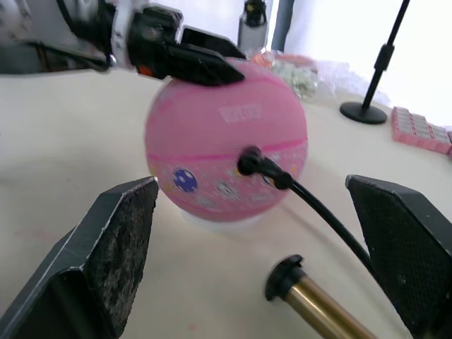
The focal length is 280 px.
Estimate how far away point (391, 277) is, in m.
0.08
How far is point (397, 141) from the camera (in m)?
0.54
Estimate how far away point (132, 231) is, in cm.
7.7
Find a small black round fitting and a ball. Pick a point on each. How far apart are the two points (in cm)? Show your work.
Small black round fitting: at (286, 275), depth ≈ 24.5 cm
Ball: at (200, 127), depth ≈ 24.3 cm
Gap across the image ≈ 15.2 cm
Depth gap = 24.5 - 24.3 = 0.2 cm
Total distance = √(gap across the image² + depth gap²) = √(15.2² + 0.2²) = 15.2 cm
